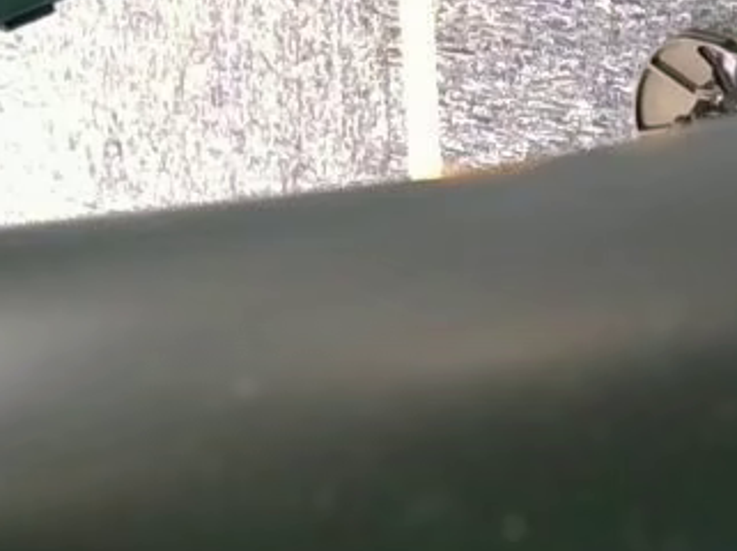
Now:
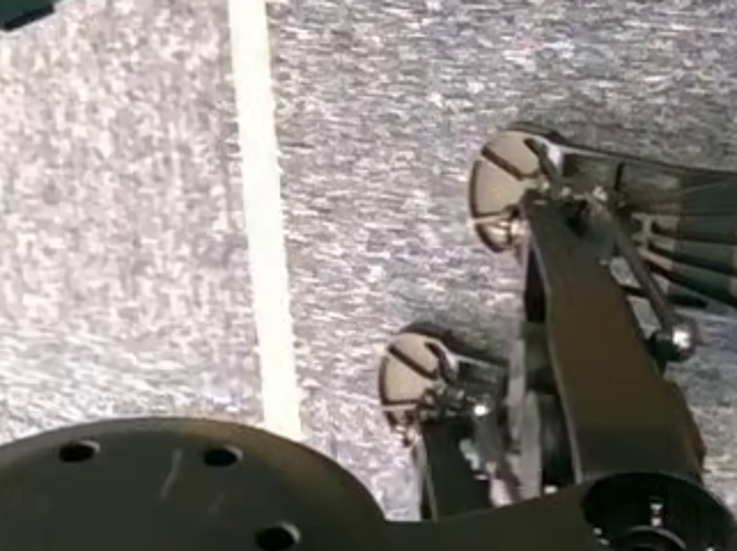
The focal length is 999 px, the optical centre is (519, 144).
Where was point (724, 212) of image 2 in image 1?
out of view
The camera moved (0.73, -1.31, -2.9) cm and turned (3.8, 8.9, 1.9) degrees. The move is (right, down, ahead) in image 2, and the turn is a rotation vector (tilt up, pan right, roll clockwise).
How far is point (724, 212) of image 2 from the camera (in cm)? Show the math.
In image 1: out of view, so can't triangulate
Depth by eye ≈ 51.5 cm
